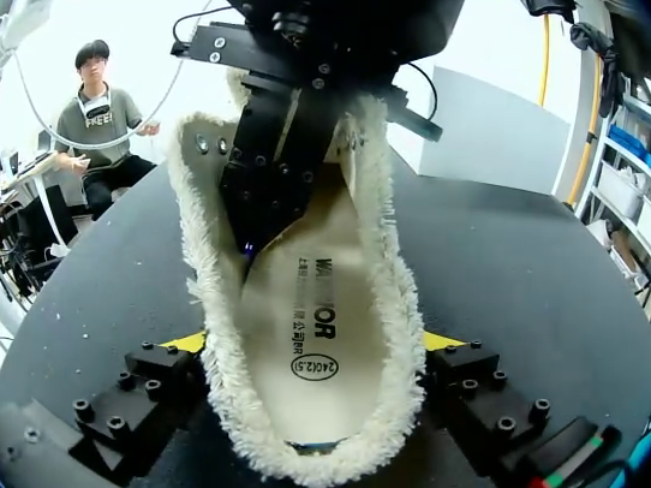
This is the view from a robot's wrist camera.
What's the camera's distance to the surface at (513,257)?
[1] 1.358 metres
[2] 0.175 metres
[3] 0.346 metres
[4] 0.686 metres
2

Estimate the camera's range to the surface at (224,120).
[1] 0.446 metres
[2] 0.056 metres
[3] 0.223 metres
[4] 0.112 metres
4

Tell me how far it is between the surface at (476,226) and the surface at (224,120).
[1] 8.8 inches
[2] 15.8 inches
1

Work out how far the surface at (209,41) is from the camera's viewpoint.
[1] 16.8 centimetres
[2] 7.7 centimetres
2

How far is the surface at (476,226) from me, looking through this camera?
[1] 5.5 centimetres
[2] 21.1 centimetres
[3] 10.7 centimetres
2

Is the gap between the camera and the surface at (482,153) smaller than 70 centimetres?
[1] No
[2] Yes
2

